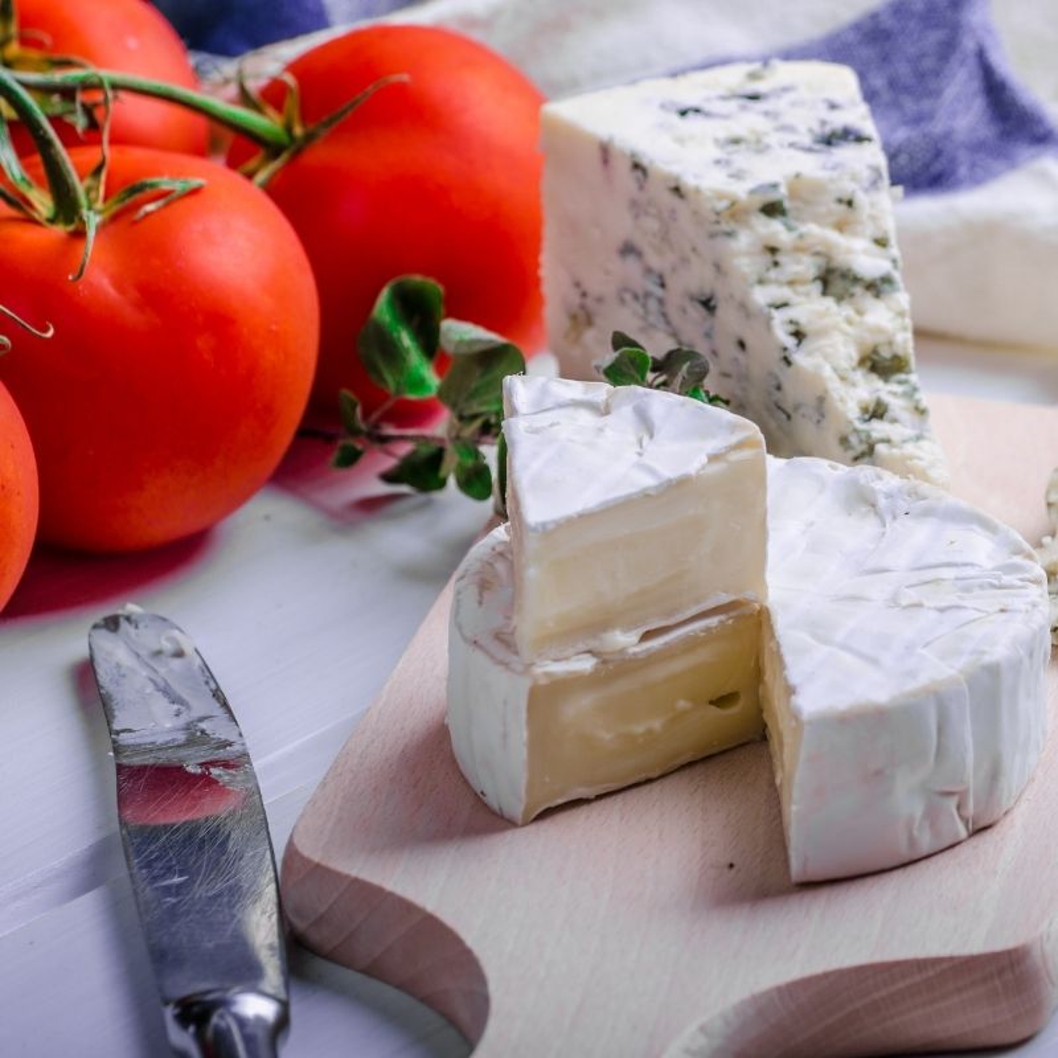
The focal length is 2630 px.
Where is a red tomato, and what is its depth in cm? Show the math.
Position in the image: (413, 188)
Endpoints: (410, 410), (415, 25)
Span in pixels = sqrt((415 - 410)^2 + (410 - 25)^2) = 385 px
Real span ≈ 8.0 cm
Depth = focal length * real span / span in pixels = 2630 * 8.0 / 385 = 54.6 cm
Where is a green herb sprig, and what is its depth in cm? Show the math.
Position in the image: (463, 390)
Endpoints: (302, 431), (708, 372)
Span in pixels = sqrt((708 - 302)^2 + (431 - 372)^2) = 410 px
Real span ≈ 8.2 cm
Depth = focal length * real span / span in pixels = 2630 * 8.2 / 410 = 52.6 cm
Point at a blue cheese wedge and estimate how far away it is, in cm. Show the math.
Position in the image: (741, 253)
Endpoints: (589, 94), (944, 482)
Span in pixels = sqrt((944 - 589)^2 + (482 - 94)^2) = 526 px
Real span ≈ 10.3 cm
Depth = focal length * real span / span in pixels = 2630 * 10.3 / 526 = 51.5 cm
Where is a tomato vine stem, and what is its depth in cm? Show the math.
Position in the image: (225, 114)
Endpoints: (13, 73), (406, 80)
Span in pixels = sqrt((406 - 13)^2 + (80 - 73)^2) = 393 px
Real span ≈ 8.2 cm
Depth = focal length * real span / span in pixels = 2630 * 8.2 / 393 = 54.9 cm
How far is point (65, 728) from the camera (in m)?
0.476
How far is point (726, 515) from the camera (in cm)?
43.0
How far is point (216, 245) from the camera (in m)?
0.492
